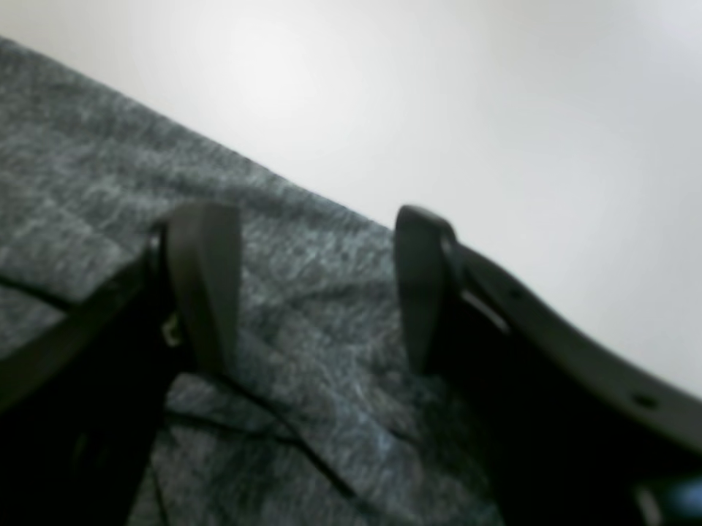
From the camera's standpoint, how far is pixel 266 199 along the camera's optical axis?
0.462 ft

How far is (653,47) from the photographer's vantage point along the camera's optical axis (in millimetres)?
179

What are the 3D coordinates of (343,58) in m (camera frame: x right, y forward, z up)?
(-0.004, 0.164, 0.084)

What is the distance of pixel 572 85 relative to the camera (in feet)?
0.57

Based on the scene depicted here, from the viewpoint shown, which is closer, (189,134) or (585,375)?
(585,375)

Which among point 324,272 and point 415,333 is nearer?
point 415,333

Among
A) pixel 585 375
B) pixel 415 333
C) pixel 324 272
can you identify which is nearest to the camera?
pixel 585 375

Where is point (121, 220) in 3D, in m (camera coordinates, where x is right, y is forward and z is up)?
(-0.076, 0.126, 0.014)

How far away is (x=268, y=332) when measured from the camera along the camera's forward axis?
13.1 centimetres

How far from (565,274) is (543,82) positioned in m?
0.08

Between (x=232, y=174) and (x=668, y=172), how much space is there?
17.3 centimetres

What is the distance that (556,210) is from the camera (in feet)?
0.54

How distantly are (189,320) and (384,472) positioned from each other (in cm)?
7.1

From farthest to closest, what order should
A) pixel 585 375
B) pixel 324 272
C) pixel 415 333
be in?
pixel 324 272
pixel 415 333
pixel 585 375

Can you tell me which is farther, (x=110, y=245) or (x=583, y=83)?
(x=583, y=83)

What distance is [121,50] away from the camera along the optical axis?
0.15m

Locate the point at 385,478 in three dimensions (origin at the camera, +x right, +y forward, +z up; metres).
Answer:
(0.009, 0.113, -0.060)

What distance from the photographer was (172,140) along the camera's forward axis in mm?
144

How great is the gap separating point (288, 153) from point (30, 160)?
9.4 centimetres

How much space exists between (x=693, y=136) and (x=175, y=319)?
209 mm

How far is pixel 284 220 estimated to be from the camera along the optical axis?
0.14 m

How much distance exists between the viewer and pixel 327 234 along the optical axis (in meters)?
0.14

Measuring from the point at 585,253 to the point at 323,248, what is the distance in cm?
10.3
